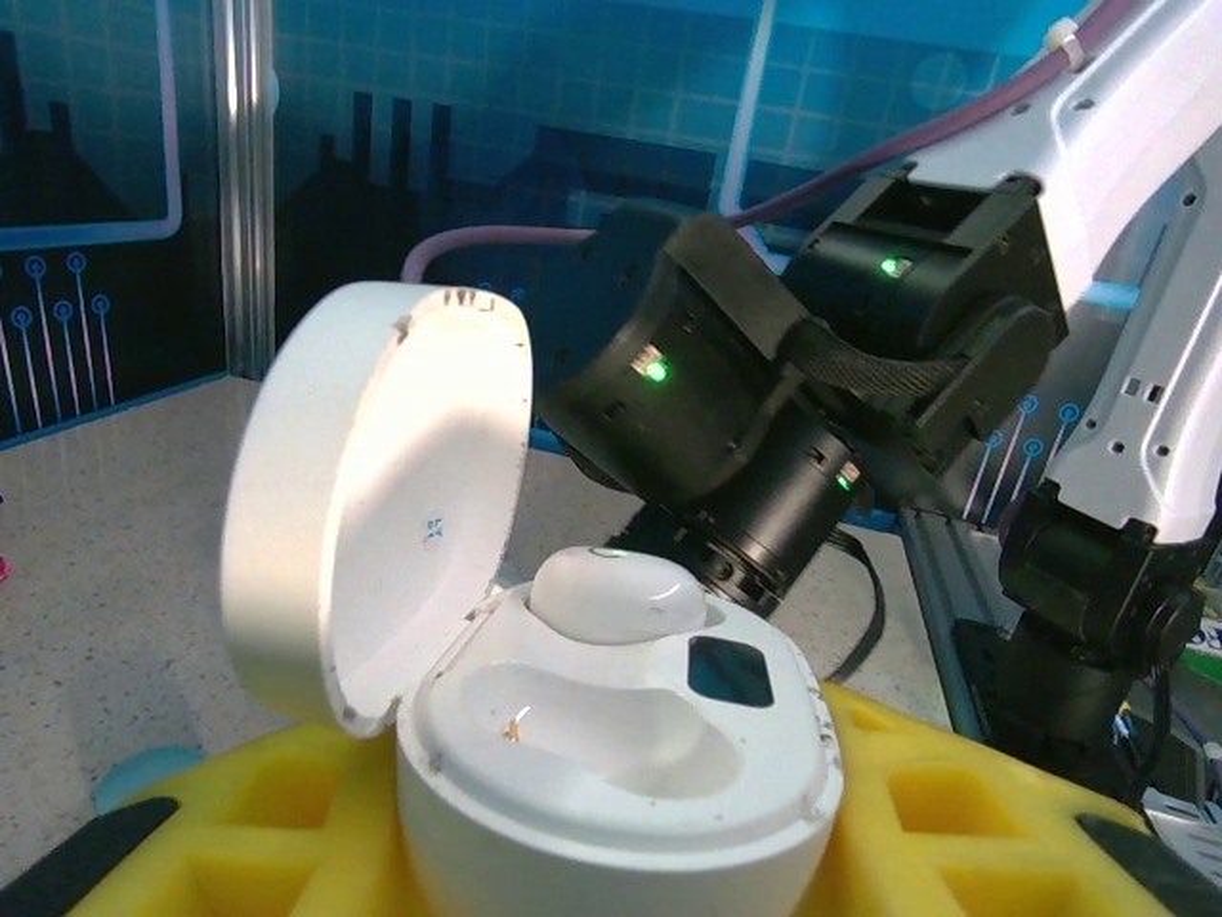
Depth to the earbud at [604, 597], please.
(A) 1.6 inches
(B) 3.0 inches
B
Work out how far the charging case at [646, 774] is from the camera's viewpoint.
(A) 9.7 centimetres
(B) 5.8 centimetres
B
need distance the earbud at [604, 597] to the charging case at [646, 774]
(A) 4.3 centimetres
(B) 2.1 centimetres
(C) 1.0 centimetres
B
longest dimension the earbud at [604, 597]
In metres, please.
0.019 metres
